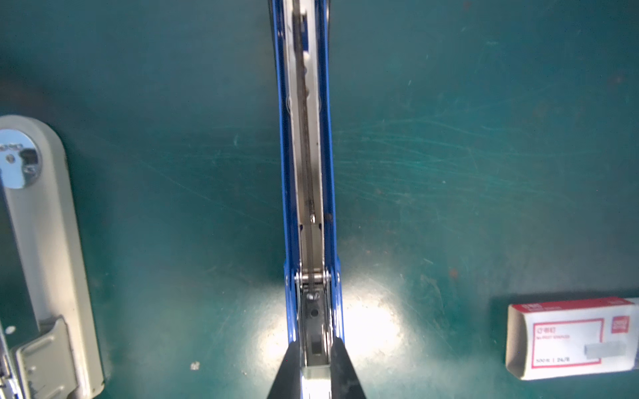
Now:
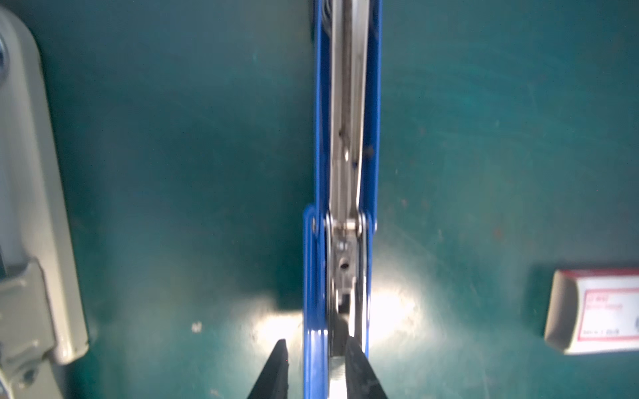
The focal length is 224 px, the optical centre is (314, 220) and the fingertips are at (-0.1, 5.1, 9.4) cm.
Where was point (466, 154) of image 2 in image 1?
[419, 209]
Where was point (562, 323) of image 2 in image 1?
[518, 352]
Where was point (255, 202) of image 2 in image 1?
[241, 259]
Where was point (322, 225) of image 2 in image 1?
[293, 281]
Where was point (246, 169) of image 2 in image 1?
[233, 231]
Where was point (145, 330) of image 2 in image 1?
[151, 369]
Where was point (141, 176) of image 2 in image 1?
[147, 241]
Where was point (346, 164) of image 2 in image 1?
[313, 227]
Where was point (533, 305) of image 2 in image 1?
[493, 335]
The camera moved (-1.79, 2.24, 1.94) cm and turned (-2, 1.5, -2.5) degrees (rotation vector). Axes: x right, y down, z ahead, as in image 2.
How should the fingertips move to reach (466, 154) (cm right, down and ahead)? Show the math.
Same point in image 1: (419, 209)
Lens distortion: small
With the camera's turn undone = (419, 209) rotated by (2, -1.5, 2.5) degrees = (413, 206)
Parallax in x = 413 - 466 = -53 px
Pixels from centre = 413 - 314 = 99 px
Depth = (focal length * move right - pixels from centre * move ahead) / parallax = (224 * (-1.79) - 99 * 1.94) / (-53) = (-400.96 - 192.06) / (-53) = -593.02 / (-53) = 11.2 cm
Right of the camera: about 7.6 cm
Down from the camera: about -3.1 cm
From the fingertips = (right, down, depth) - fingertips = (7.6, -3.1, 11.2) - (-0.1, 5.1, 9.4) = (7.7, -8.2, 1.8) cm
Would closing now pinch that exact spot? no
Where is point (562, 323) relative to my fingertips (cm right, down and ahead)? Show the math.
Same point in image 1: (518, 352)
Lens distortion: small
With the camera's turn undone = (518, 352) rotated by (2, -1.5, 2.5) degrees = (498, 347)
Parallax in x = 498 - 562 = -64 px
Pixels from centre = 498 - 314 = 184 px
Depth = (focal length * move right - pixels from centre * move ahead) / parallax = (224 * (-1.79) - 184 * 1.94) / (-64) = (-400.96 - 356.96) / (-64) = -757.92 / (-64) = 11.8 cm
Right of the camera: about 13.1 cm
Down from the camera: about 5.0 cm
From the fingertips = (right, down, depth) - fingertips = (13.1, 5.0, 11.8) - (-0.1, 5.1, 9.4) = (13.2, -0.1, 2.4) cm
Would closing now pinch that exact spot? no
